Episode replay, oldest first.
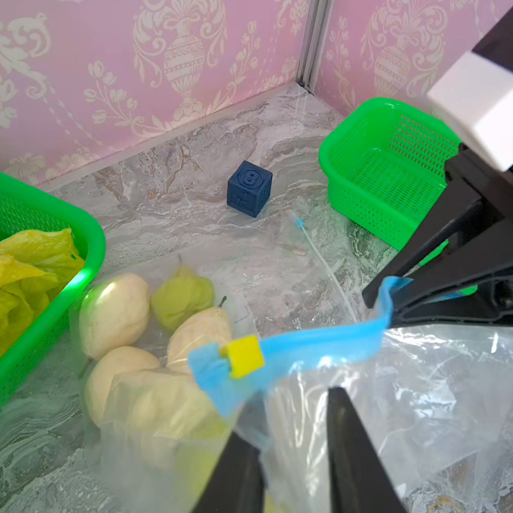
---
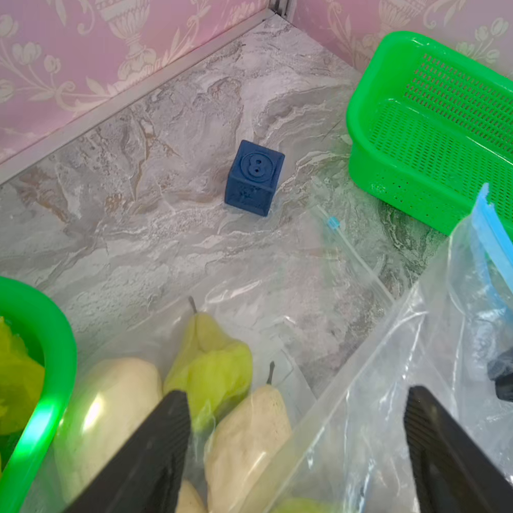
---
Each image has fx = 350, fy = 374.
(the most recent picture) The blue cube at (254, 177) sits 15.0 in from the camera.
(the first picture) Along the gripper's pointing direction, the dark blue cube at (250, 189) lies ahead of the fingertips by 16.6 in.
